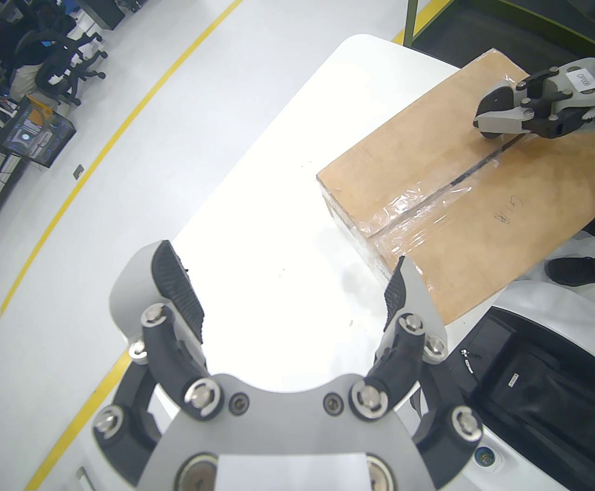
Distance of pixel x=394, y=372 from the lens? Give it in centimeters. 6.8 cm
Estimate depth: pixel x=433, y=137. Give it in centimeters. 27.4 cm
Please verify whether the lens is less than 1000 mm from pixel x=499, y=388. Yes
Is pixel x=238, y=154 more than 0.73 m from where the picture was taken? Yes
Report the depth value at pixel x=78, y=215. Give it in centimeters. 167.6 cm
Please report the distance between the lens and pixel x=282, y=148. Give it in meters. 0.528 m
